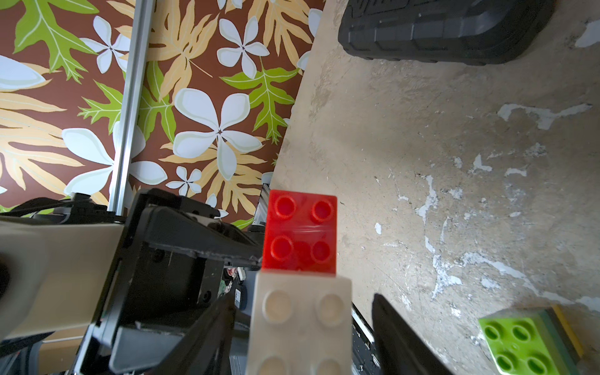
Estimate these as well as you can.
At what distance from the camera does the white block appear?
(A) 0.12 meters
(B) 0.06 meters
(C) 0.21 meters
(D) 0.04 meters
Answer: (B)
